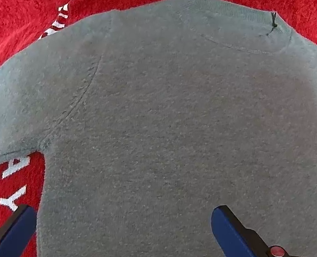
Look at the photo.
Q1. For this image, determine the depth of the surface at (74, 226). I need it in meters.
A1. Approximately 0.13 meters

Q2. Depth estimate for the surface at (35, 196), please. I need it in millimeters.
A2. Approximately 159 millimeters

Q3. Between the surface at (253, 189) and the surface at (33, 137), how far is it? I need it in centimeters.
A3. Approximately 19 centimeters

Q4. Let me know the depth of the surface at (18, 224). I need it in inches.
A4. Approximately 3 inches

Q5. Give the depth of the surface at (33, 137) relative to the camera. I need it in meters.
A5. Approximately 0.16 meters

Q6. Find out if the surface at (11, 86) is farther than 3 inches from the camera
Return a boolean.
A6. True

